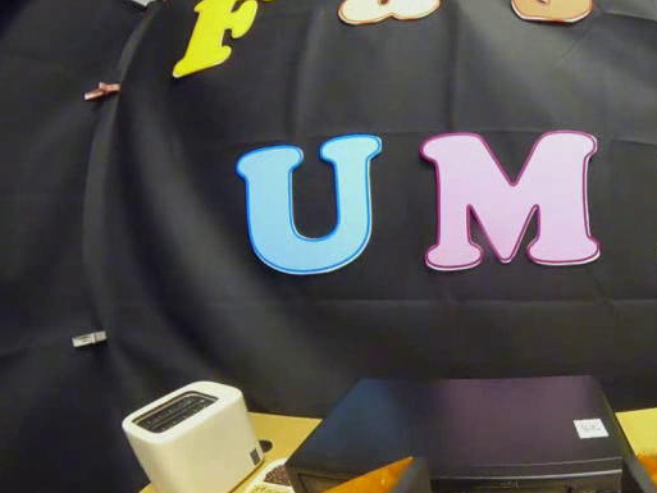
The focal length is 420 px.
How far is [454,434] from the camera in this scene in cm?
35.7

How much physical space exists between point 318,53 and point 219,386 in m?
0.788

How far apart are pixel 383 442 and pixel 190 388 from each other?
432 mm

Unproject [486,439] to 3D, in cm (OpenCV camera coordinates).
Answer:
(13.3, 20.8, 33.3)

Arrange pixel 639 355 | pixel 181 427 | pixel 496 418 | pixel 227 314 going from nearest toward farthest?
pixel 496 418 → pixel 181 427 → pixel 639 355 → pixel 227 314

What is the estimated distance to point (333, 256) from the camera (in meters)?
0.866

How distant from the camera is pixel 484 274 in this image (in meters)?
0.776

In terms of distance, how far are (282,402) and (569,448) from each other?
28.67 inches

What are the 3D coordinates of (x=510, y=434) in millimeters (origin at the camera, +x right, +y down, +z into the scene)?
(158, 206, 331)

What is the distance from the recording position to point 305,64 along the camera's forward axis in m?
0.887

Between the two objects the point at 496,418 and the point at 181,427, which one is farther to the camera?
the point at 181,427

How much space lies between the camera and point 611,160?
2.280 ft

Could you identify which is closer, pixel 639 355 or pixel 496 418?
pixel 496 418

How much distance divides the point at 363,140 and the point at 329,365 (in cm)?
53.5

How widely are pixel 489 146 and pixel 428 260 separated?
11.41 inches

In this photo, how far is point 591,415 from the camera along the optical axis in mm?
324

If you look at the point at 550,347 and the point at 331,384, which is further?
the point at 331,384

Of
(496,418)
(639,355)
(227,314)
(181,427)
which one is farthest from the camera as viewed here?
(227,314)

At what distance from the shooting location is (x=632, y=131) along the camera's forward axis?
2.235 feet

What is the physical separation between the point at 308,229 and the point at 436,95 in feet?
1.335

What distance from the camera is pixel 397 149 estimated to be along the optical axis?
82.9 centimetres

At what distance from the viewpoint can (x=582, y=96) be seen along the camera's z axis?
0.717 metres

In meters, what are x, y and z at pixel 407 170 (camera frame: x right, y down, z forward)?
(0.151, -0.173, 0.822)
